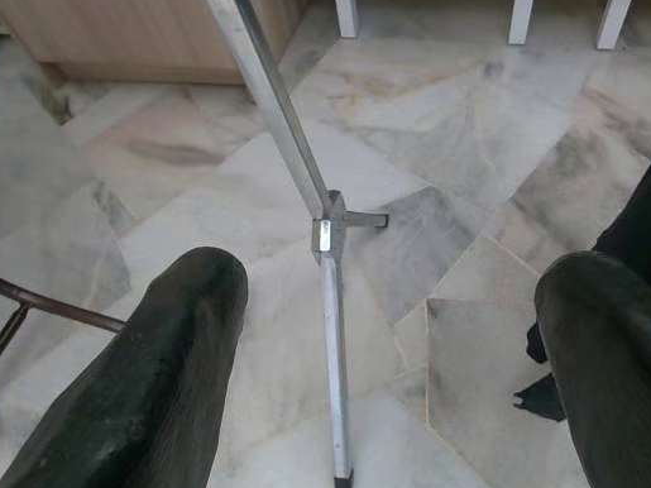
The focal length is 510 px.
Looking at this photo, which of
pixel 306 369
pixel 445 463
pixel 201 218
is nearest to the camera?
pixel 445 463

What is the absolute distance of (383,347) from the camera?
0.780 m

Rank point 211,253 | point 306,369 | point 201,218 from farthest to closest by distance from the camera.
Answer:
point 201,218 → point 306,369 → point 211,253

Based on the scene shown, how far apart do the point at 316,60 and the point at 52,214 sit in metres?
0.668

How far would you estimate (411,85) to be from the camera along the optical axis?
110.1cm

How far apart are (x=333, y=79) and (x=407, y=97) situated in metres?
0.186

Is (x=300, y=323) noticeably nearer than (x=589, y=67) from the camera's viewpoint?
Yes

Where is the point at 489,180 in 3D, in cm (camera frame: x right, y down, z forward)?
(30.5, -11.8, 92.2)

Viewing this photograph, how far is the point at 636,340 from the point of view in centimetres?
6.8

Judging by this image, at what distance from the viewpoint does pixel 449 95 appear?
1.062 meters

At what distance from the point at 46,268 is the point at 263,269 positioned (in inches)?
16.55

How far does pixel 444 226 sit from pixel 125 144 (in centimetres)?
71.8

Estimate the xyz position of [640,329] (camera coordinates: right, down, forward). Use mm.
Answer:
(45, 12, 69)

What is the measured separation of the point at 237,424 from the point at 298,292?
23.2cm

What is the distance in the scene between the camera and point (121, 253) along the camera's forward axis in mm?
960

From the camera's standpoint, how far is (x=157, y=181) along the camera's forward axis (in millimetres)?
1053

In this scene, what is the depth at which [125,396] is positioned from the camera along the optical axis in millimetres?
61

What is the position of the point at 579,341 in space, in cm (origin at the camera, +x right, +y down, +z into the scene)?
(4.4, 1.7, 8.4)

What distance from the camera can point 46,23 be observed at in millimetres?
1101

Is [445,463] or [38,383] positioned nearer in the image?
[445,463]

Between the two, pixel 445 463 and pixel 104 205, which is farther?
pixel 104 205

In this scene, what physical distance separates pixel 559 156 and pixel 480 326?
1.265 feet

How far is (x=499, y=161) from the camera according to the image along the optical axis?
0.942m
